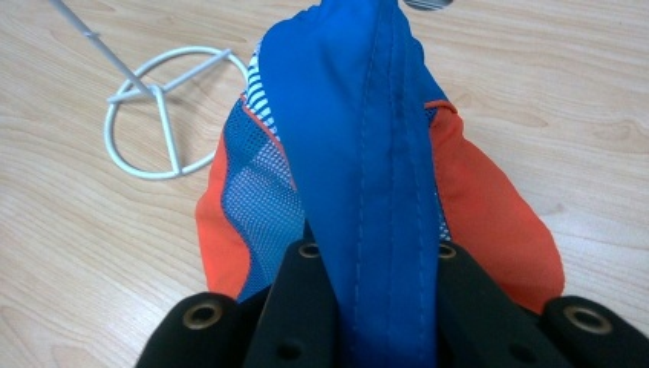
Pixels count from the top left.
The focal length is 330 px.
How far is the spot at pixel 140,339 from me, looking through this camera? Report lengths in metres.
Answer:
0.221 metres
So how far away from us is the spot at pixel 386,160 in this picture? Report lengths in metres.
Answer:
0.078 metres
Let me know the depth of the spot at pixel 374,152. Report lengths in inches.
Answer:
3.1 inches
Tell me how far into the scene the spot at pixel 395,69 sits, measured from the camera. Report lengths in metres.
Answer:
0.092 metres
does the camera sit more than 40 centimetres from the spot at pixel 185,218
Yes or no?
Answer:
No
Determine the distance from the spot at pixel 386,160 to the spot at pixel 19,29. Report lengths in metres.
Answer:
0.509 metres
